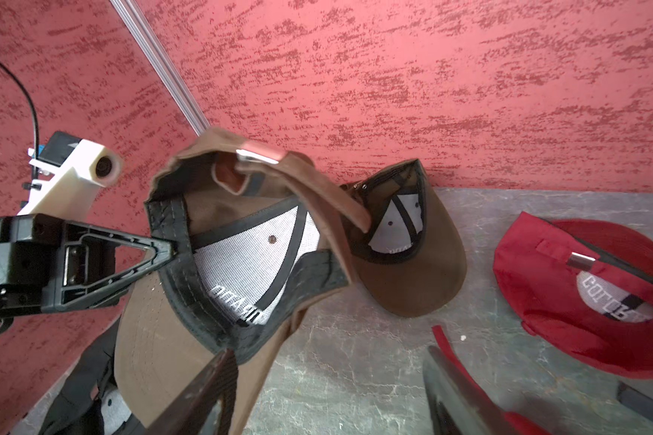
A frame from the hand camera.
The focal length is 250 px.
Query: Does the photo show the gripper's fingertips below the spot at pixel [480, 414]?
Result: No.
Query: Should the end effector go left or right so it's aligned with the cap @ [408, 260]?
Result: Right.
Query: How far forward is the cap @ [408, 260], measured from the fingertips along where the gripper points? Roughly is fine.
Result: 0.26 m.
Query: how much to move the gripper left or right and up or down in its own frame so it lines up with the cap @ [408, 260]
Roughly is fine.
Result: 0.12 m right, 0.14 m down.
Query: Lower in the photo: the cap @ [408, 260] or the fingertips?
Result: The fingertips.
